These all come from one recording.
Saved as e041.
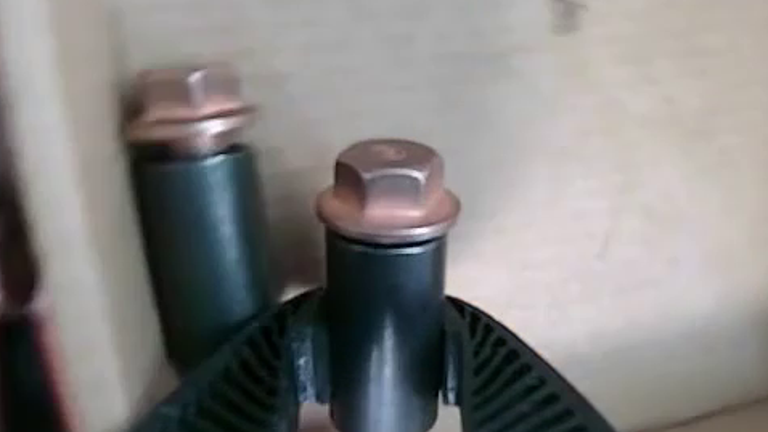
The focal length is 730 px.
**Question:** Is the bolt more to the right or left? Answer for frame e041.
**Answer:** left

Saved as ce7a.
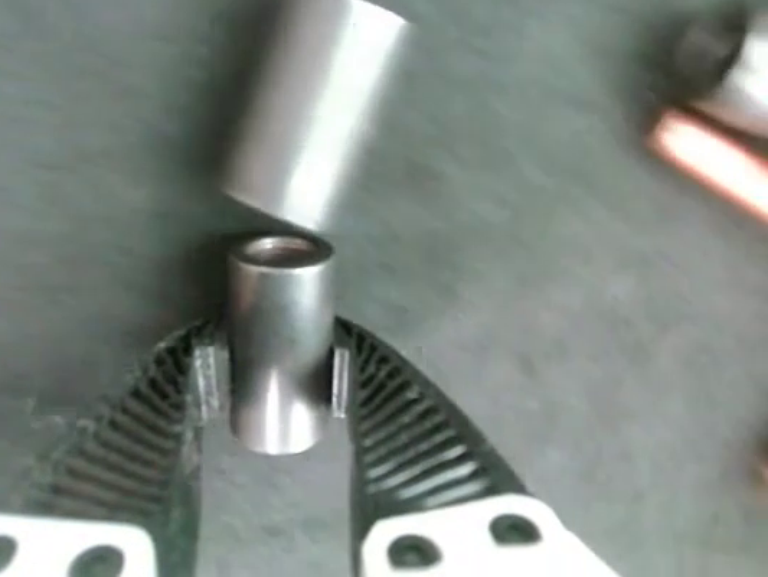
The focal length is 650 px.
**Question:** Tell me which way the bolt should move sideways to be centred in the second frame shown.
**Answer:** left

